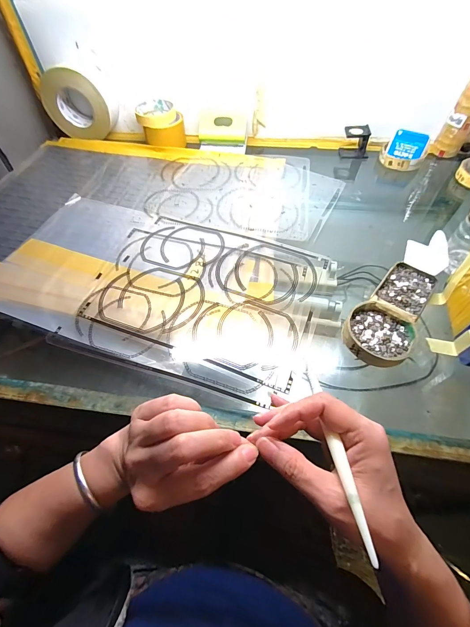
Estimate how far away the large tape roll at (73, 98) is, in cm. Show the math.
Edges: (41, 103), (116, 103)
Actual span ≈ 16.1 cm
Apparent span = 116 − 41 = 75 px
Focal length ≈ 300 px
Distance from the camera = focal length × actual span ÷ apparent span = 300 × 16.1 ÷ 75 = 64.4 cm
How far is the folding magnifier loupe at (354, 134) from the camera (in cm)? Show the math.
Edges: (354, 125), (354, 159)
Actual span ≈ 6.9 cm
Apparent span = 159 − 125 = 34 px
Distance from the camera = focal length × actual span ÷ apparent span = 300 × 6.9 ÷ 34 = 60.9 cm
